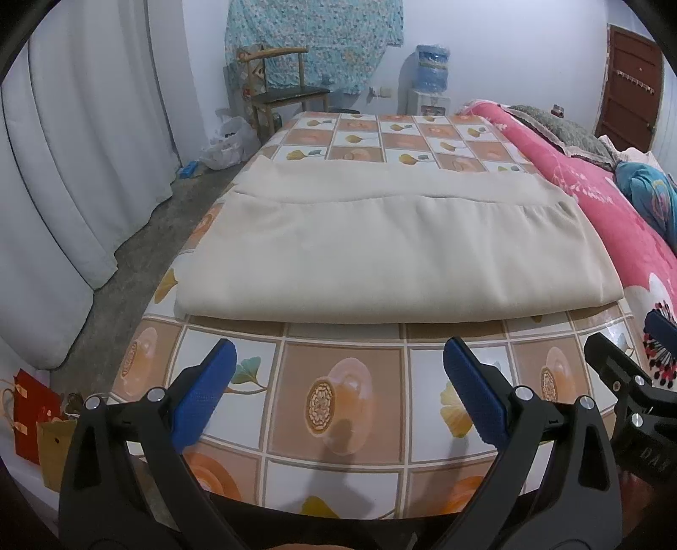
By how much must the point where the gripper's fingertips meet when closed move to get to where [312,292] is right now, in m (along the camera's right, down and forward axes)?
(-0.022, -0.018, 0.067)

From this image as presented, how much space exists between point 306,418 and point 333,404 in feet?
0.07

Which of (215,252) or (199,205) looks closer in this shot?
(215,252)

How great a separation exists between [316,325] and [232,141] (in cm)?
164.7

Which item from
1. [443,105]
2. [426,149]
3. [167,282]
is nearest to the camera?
[167,282]

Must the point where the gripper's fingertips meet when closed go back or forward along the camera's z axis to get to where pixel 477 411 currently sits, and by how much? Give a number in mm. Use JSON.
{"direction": "back", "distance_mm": 56}

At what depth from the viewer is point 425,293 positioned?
0.19m

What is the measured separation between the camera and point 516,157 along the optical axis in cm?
44.3

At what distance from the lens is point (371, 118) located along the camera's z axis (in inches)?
23.60

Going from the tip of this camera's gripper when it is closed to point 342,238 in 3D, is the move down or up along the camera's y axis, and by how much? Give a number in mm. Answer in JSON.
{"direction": "up", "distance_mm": 63}

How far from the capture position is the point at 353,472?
13.6 cm

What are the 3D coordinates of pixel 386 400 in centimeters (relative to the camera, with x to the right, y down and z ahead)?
(3.4, 9.5, 17.1)

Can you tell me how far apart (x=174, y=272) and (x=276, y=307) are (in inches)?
6.27

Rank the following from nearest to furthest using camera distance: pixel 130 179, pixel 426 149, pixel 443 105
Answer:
pixel 426 149
pixel 130 179
pixel 443 105

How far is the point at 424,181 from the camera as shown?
11.83 inches

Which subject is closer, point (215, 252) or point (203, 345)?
point (203, 345)

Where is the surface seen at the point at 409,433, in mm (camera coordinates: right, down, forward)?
(49, 116, 153)

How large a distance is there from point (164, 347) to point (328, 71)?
82.52 inches

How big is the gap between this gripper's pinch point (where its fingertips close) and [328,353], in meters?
0.07

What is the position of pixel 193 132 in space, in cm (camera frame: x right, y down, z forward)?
(-100.8, -93.9, 138.3)

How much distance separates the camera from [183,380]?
0.241 feet

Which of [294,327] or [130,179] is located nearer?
[294,327]

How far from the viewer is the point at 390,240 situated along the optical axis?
225mm

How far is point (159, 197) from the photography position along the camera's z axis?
1.26 metres

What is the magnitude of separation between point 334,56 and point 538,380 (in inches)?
85.00

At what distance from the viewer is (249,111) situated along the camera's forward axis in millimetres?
1594

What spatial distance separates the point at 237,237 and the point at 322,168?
0.517 ft
